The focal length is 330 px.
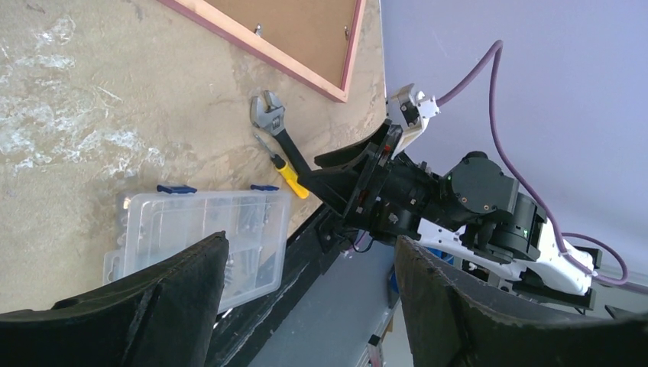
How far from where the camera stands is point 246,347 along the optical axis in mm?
473

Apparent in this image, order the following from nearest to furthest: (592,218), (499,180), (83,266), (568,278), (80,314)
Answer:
(80,314) → (83,266) → (499,180) → (568,278) → (592,218)

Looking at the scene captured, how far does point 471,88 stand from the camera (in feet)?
2.261

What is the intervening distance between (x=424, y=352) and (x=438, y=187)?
0.273 m

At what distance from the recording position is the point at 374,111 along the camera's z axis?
2.260 feet

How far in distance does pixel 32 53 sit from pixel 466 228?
42.4 cm

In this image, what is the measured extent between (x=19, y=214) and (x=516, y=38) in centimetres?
73.8

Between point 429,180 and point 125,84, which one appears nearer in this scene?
point 125,84

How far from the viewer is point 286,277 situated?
52.6 cm

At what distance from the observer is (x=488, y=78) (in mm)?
661

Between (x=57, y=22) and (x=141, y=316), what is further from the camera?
(x=57, y=22)

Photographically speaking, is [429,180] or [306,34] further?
[306,34]

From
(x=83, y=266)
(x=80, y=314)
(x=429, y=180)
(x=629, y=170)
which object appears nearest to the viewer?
(x=80, y=314)

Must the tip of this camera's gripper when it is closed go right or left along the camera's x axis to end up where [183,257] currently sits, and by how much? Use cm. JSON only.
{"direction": "left", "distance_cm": 4.0}

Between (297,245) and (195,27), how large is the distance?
1.128 feet

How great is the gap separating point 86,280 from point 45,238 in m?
0.051

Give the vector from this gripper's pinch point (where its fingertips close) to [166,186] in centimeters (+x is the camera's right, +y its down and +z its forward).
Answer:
(-13.7, -2.4, 14.3)

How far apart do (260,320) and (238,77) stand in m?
0.344

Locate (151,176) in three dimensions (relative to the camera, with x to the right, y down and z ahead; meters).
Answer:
(-0.170, -0.010, 0.312)

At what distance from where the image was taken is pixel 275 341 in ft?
1.746

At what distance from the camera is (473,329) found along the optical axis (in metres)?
0.069

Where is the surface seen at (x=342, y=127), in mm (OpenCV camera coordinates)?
(24, -106, 592)

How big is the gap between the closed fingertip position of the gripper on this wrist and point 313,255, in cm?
44.5

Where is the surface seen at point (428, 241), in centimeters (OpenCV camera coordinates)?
(11.8, 6.6, 39.1)

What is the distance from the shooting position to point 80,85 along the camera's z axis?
0.251 meters

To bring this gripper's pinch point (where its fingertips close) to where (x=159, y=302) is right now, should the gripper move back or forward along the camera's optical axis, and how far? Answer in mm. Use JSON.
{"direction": "back", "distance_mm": 64}

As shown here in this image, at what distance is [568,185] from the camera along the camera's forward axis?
2.252 ft
